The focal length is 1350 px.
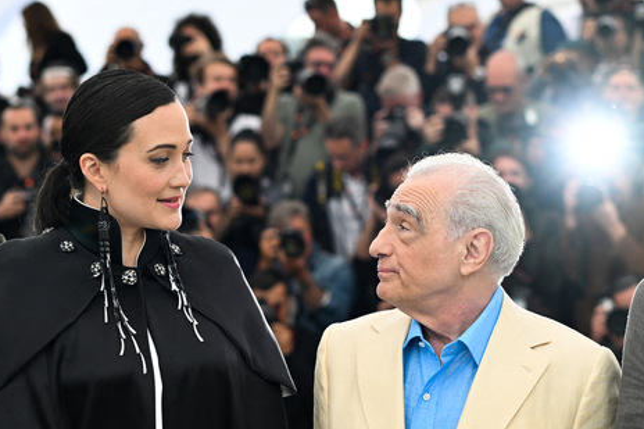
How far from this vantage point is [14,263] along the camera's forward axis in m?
2.33

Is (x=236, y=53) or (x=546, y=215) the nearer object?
(x=546, y=215)

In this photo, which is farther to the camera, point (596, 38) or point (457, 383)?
point (596, 38)

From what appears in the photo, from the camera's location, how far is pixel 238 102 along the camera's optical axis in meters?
5.92

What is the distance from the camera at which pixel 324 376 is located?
8.09ft

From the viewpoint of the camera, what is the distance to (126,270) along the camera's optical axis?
236cm

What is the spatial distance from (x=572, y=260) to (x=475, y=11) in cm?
153

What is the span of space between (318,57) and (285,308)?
1.38 m

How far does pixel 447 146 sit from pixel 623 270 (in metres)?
0.86

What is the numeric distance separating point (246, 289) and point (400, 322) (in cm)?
29

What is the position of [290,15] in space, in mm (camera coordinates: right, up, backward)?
(-183, 1166, -7930)

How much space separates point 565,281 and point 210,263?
2.83m

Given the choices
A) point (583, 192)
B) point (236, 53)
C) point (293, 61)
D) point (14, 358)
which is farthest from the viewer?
point (236, 53)

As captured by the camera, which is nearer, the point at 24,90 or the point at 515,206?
the point at 515,206

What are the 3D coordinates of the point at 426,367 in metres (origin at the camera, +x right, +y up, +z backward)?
(0.19, -0.27, -2.41)

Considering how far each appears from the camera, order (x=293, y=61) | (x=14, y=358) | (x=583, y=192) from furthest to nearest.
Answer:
(x=293, y=61), (x=583, y=192), (x=14, y=358)

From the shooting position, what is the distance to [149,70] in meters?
6.16

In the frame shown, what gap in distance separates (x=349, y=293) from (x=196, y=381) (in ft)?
10.0

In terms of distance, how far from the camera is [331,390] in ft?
7.98

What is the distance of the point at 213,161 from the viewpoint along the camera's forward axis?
5851mm

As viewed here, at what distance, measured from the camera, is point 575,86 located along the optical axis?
5370 millimetres

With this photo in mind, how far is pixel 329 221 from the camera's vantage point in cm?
559

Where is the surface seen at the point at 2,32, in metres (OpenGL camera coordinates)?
(-1.91, 1.09, -8.08)
